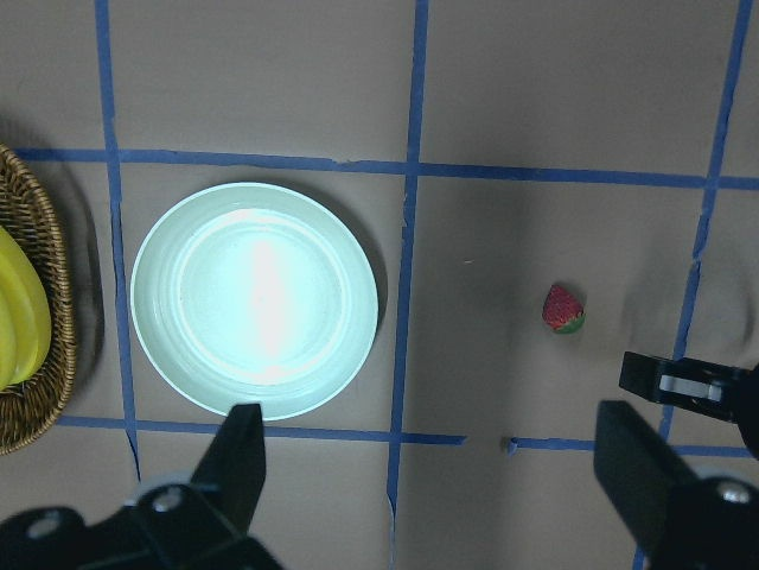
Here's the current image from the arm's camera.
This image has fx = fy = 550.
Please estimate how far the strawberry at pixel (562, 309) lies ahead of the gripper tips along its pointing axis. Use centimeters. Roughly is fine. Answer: 28 centimeters
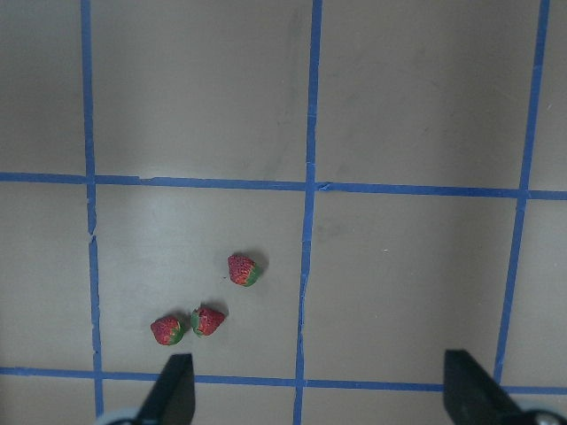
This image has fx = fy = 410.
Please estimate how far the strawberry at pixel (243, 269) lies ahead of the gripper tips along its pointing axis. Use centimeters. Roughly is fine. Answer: 28 centimeters
